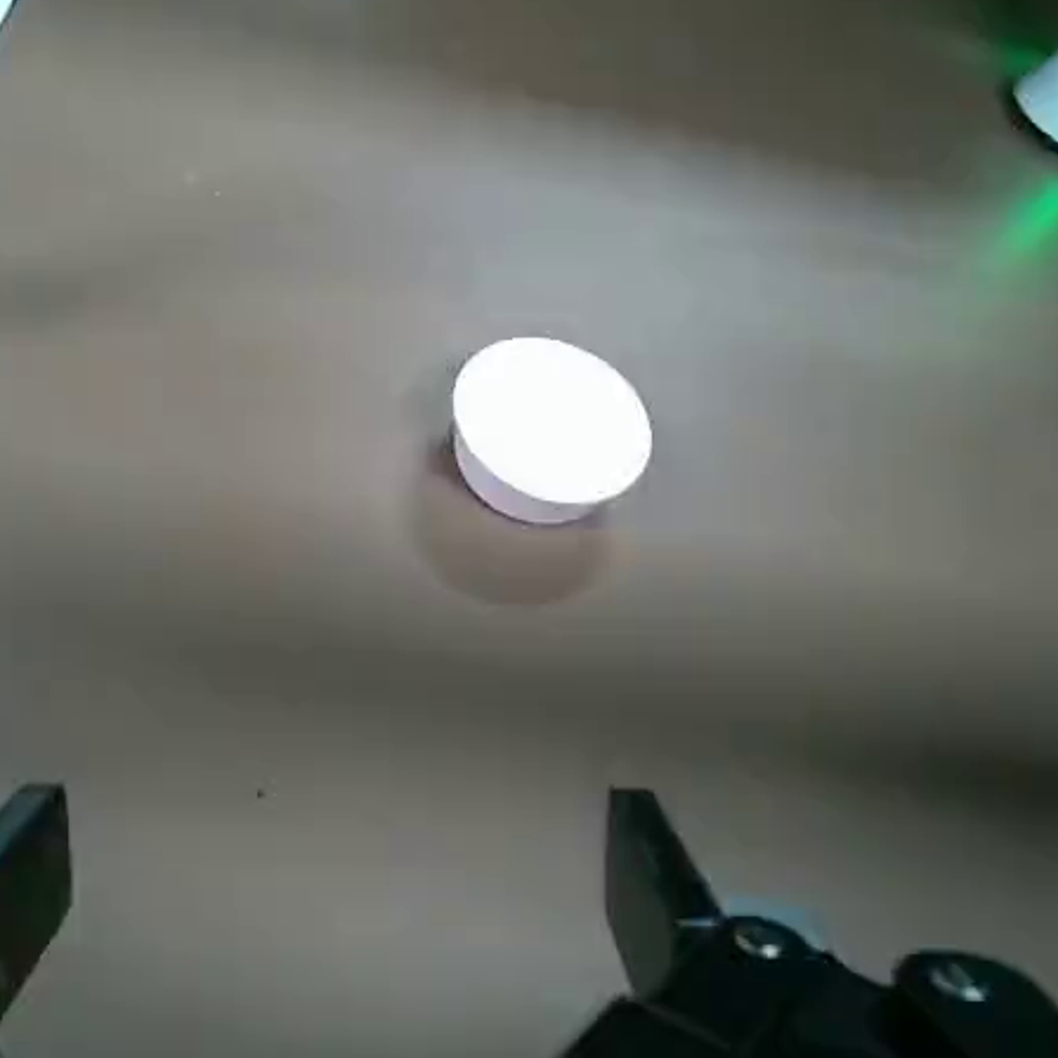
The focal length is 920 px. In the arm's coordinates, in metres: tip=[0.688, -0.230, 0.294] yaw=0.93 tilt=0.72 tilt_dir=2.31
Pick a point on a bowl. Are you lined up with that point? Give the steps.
Bowl: pixel (549, 428)
Going straight down, the gripper lands at: (274, 978)
Gap right in the image ≈ 0.136 m
Gap up in the image ≈ 0.289 m
Image right, in the arm's axes = (cos(yaw), sin(yaw)) = (cos(0.93), sin(0.93)) = (0.598, 0.802)
Image up, in the arm's axes = (-sin(yaw), cos(yaw)) = (-0.802, 0.598)
Move = gap right · image right + gap up · image up = 0.136 · (0.598, 0.802) + 0.289 · (-0.802, 0.598) = (-0.150, 0.282) m
Goal = tip + move = (0.688, -0.230) + (-0.150, 0.282) = (0.538, 0.052) m
Length of the move = √((-0.150)² + 0.282²) = 0.319 m
Lined up (within 0.02 m)? 0.319 ≥ 0.02, so no
